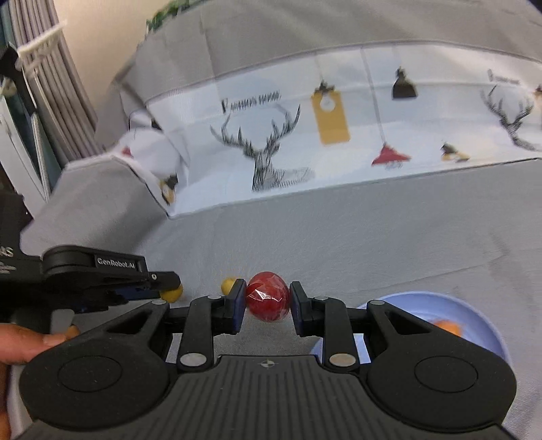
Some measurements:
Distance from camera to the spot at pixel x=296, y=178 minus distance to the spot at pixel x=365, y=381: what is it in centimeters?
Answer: Roughly 42.5 centimetres.
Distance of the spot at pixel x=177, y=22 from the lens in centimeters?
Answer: Roughly 43.8 centimetres.
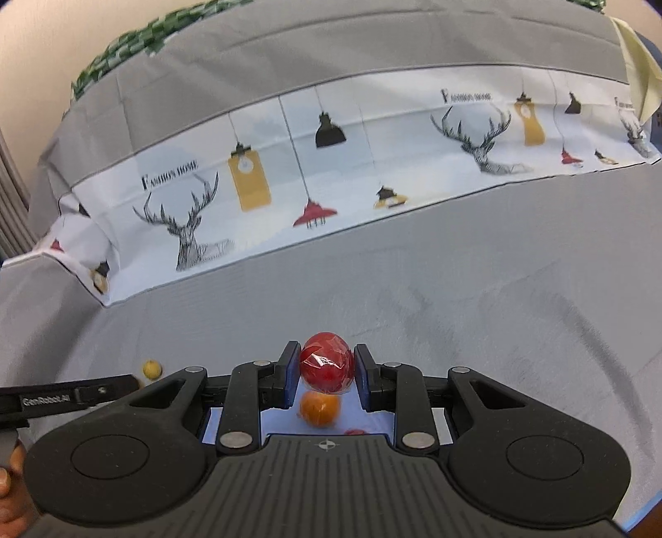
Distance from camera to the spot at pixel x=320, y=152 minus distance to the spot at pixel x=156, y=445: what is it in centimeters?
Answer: Roughly 49.4 centimetres.
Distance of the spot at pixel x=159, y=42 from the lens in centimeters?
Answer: Roughly 43.1 centimetres.
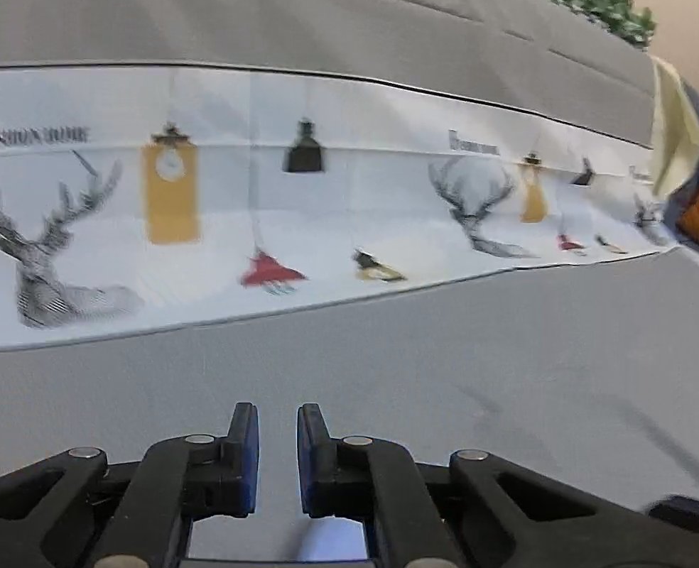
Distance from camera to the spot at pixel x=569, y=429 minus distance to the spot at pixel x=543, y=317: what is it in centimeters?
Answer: Roughly -18.8 centimetres.
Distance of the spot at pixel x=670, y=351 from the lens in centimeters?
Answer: Roughly 65.4 centimetres.
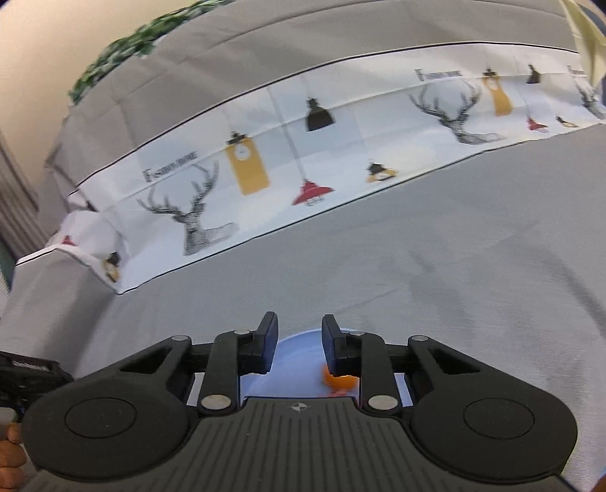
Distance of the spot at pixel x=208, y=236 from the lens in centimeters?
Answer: Roughly 55.0 centimetres.
